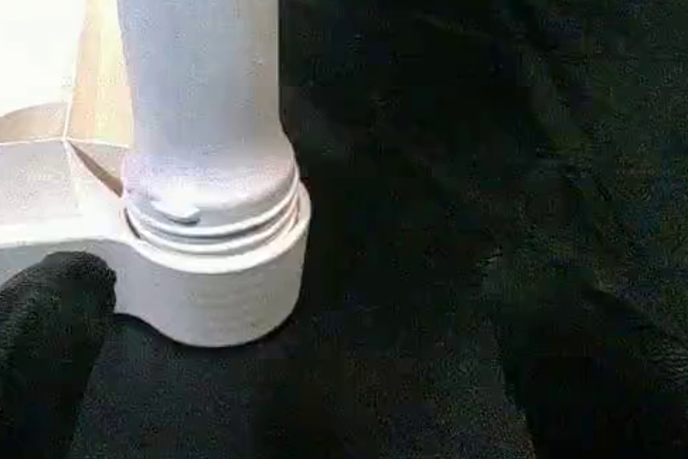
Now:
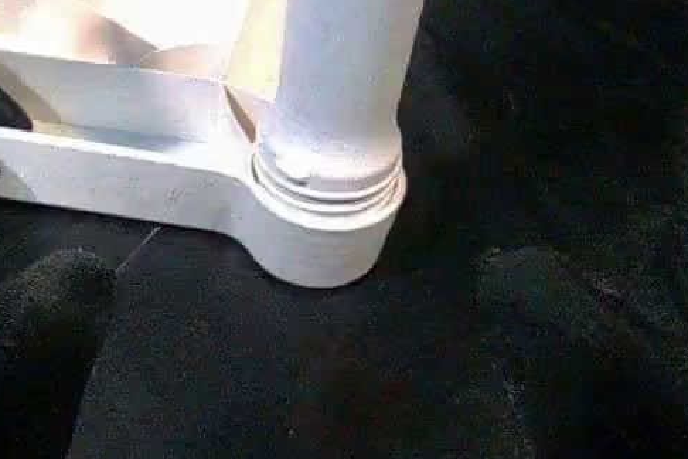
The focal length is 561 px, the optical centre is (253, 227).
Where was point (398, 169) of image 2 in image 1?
[297, 181]
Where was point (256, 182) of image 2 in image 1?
[138, 237]
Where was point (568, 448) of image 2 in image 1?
on the gripper
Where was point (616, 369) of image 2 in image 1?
on the gripper
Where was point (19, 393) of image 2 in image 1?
on the gripper
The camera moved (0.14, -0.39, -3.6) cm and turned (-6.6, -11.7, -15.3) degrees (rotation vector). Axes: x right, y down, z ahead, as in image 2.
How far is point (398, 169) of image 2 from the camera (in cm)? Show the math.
Match in image 1: (297, 181)
Lens distortion: small
Corrected for the turn = (297, 181) rotated by (6.6, 11.7, 15.3) degrees = (436, 142)
Parallax in x = 436 - 398 = 38 px
Pixels from centre = 436 - 253 = 183 px
Depth = (focal length * move right - pixels from centre * move ahead) / parallax = (561 * 0.14 - 183 * (-3.6)) / 38 = (78.54 - (-658.8)) / 38 = 737.34 / 38 = 19.4 cm
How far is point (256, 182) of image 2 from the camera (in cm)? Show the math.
Match in image 1: (138, 237)
Lens distortion: small
Corrected for the turn = (138, 237) rotated by (6.6, 11.7, 15.3) degrees = (263, 158)
Parallax in y = 158 - 182 = -24 px
Pixels from centre = 158 - 227 = -69 px
Depth = (focal length * move down - pixels from centre * move ahead) / parallax = (561 * (-0.39) - (-69) * (-3.6)) / (-24) = (-218.79 - 248.4) / (-24) = -467.19 / (-24) = 19.5 cm
